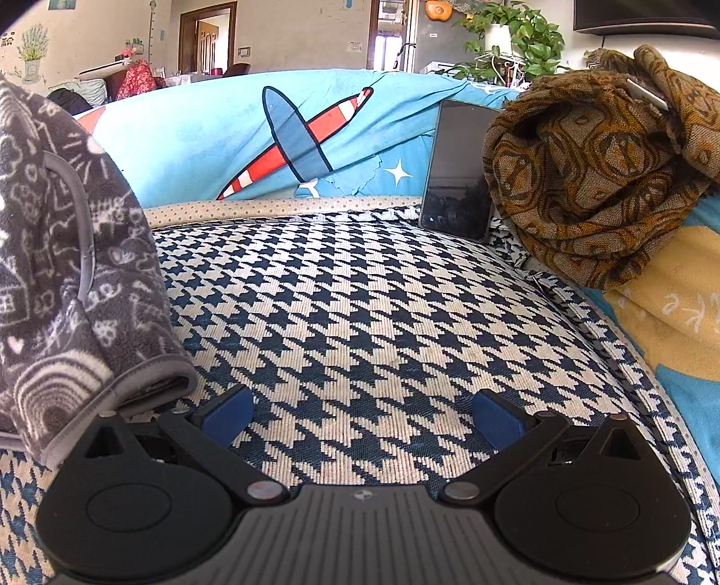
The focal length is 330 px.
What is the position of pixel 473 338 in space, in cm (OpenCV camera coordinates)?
(6.5, 1.5, 19.0)

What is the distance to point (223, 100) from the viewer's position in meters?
0.304

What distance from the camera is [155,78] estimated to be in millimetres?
1242

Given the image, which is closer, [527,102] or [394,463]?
[394,463]

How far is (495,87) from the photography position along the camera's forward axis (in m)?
0.329

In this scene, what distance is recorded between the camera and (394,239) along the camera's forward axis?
0.298 m

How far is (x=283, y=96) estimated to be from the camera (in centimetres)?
31.1

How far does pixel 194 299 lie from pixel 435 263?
0.605ft

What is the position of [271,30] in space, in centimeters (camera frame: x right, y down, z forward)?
(-110.2, -342.9, 288.9)

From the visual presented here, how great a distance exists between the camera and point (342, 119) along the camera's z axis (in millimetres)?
325

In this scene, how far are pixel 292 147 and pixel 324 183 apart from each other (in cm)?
5.5

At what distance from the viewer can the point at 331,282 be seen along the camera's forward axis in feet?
0.758

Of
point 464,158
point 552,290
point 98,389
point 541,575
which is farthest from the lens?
point 464,158

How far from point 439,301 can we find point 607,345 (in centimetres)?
12.1

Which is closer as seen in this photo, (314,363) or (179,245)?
(314,363)

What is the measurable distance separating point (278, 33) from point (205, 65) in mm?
1086

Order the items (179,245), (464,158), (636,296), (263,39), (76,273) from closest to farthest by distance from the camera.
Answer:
(76,273), (636,296), (179,245), (464,158), (263,39)

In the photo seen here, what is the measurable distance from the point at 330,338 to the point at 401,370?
0.044 meters

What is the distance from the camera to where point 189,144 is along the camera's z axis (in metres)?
0.314

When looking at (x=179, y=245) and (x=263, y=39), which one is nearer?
(x=179, y=245)

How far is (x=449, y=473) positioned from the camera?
0.122m

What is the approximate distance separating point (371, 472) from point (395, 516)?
0.079 meters

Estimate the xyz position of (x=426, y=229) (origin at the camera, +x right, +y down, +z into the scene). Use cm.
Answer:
(6.9, -8.9, 34.5)
